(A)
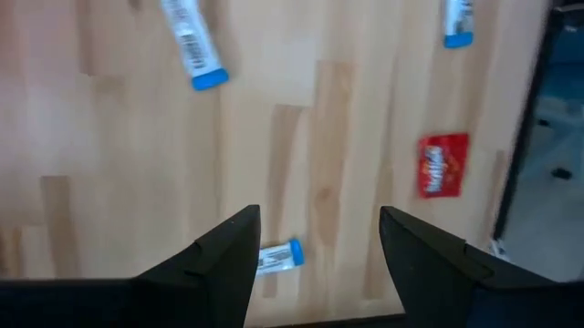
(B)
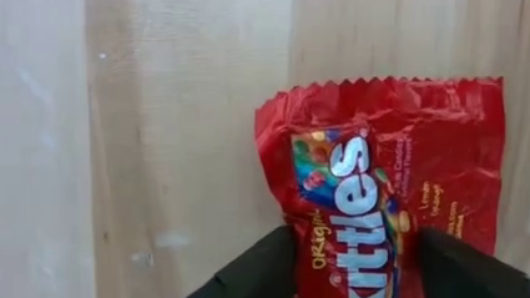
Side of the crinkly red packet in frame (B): right.
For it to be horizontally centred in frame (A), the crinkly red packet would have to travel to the left.
